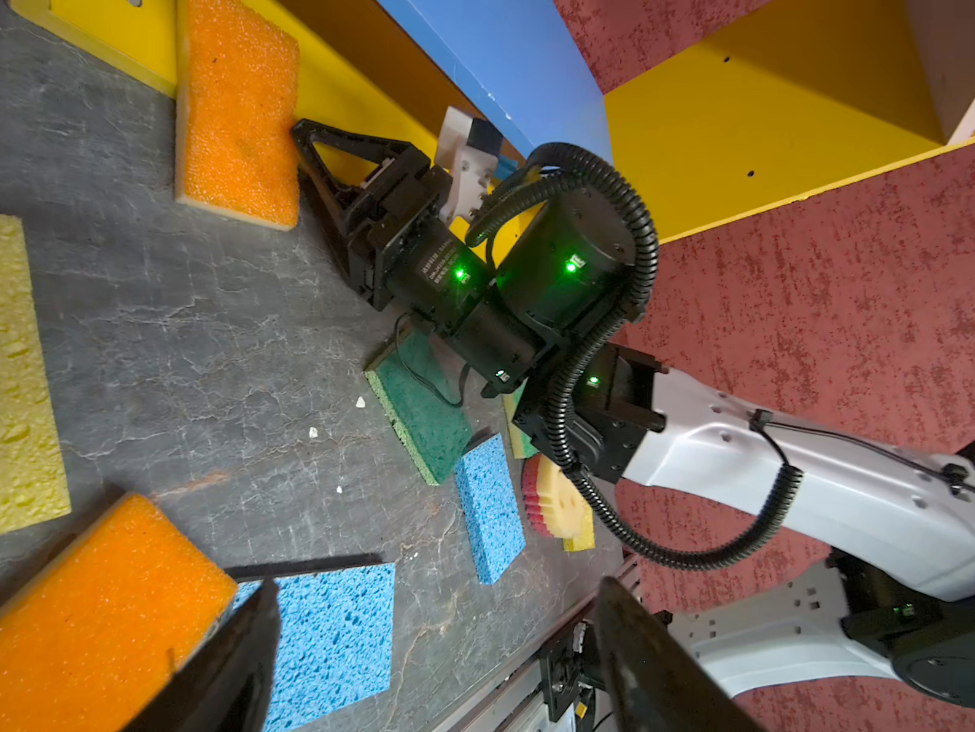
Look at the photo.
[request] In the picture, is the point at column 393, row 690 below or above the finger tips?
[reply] Below
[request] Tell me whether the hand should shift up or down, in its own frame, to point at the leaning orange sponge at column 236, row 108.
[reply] Up
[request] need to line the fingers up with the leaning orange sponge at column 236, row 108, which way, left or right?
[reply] Left
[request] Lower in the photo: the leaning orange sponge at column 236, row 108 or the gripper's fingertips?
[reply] The gripper's fingertips
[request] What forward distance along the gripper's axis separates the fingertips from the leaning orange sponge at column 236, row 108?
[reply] About 23.1 centimetres
